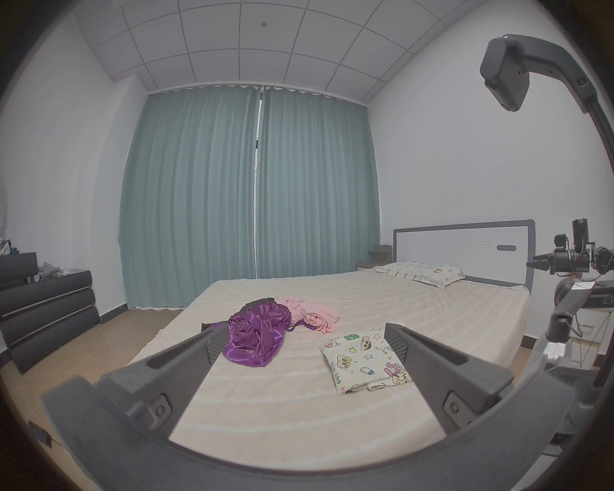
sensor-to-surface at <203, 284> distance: 1.59 m
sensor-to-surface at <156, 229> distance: 1.42 m
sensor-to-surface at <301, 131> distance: 1.86 m
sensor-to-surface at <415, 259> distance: 1.59 m
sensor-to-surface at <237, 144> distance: 1.65 m
